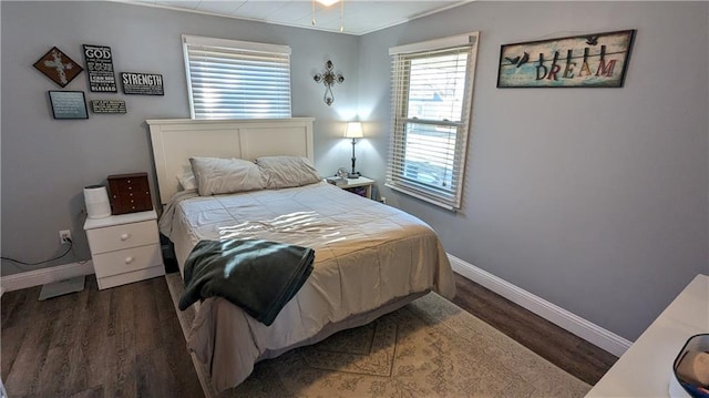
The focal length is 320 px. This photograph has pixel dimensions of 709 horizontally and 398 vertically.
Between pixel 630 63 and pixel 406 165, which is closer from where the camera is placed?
pixel 630 63

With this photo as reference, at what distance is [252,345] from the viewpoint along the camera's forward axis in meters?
1.50

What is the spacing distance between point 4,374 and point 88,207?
3.96 feet

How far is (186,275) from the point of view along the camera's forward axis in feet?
5.70

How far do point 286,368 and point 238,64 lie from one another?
108 inches

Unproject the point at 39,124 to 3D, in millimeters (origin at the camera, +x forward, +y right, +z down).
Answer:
(2447, -2384, -561)

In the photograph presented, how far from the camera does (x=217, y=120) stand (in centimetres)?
309

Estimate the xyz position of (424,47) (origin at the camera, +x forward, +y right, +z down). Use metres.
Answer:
(2.88, 0.63, -1.35)

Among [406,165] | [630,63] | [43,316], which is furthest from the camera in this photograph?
[406,165]

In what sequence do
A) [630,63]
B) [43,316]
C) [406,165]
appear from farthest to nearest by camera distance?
1. [406,165]
2. [43,316]
3. [630,63]

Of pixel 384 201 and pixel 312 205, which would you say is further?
pixel 384 201

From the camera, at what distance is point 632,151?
1.78 m

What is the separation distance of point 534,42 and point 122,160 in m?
3.32

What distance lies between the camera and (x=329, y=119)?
382 centimetres

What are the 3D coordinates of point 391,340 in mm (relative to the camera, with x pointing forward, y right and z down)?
(2049, 235, 898)

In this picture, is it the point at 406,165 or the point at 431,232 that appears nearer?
the point at 431,232

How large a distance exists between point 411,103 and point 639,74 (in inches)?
71.2

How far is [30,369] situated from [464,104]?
10.9 ft

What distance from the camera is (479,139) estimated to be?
260cm

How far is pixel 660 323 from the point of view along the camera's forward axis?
103 cm

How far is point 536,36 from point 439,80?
88 centimetres

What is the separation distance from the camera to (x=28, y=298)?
244 cm

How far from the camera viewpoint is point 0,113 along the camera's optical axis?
2.32 metres
